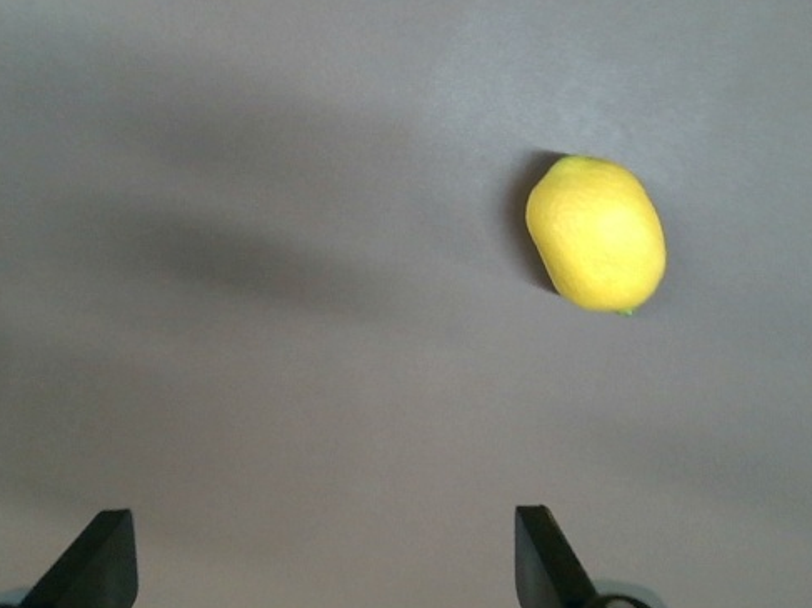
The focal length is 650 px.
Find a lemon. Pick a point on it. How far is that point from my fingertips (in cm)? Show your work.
Where the fingertips would meet: at (326, 515), depth ≈ 16.4 cm
Lemon: at (592, 220), depth ≈ 30.4 cm
Ahead = object depth - fingertip depth = 30.4 - 16.4 = 14.0 cm
Right of the fingertips ≈ 11.6 cm
Down from the fingertips ≈ -8.8 cm
Total distance = √(ahead² + right² + down²) = √(14.0² + 11.6² + (-8.8)²) = 20.2 cm
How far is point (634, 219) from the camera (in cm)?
30.2
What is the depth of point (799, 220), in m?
0.356
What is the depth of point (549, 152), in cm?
35.4
